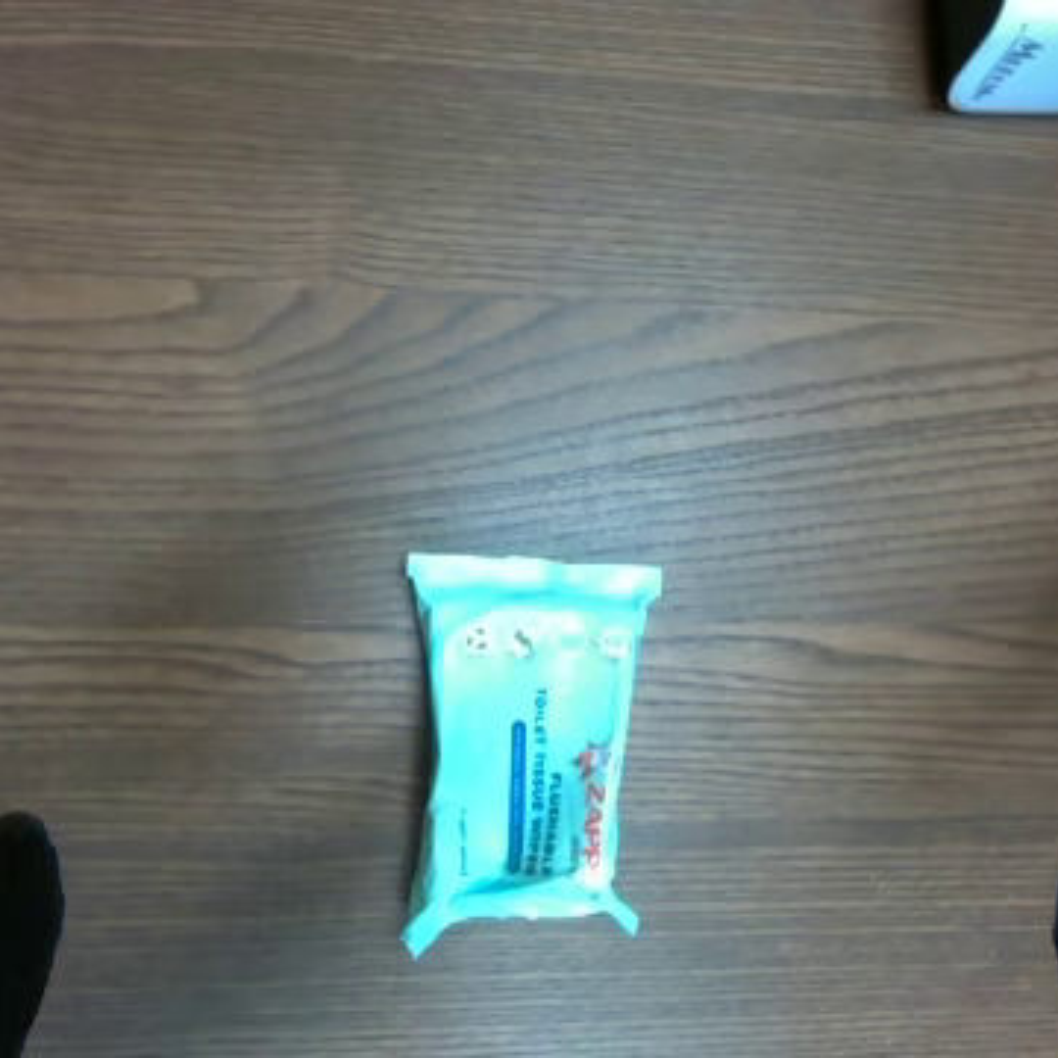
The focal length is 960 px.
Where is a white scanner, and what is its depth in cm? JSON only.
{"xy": [1050, 57], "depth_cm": 35.5}
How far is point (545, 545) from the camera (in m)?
0.347
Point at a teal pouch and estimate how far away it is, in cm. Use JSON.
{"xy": [527, 621], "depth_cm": 32.5}
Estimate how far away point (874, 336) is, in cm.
37.3
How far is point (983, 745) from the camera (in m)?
0.366
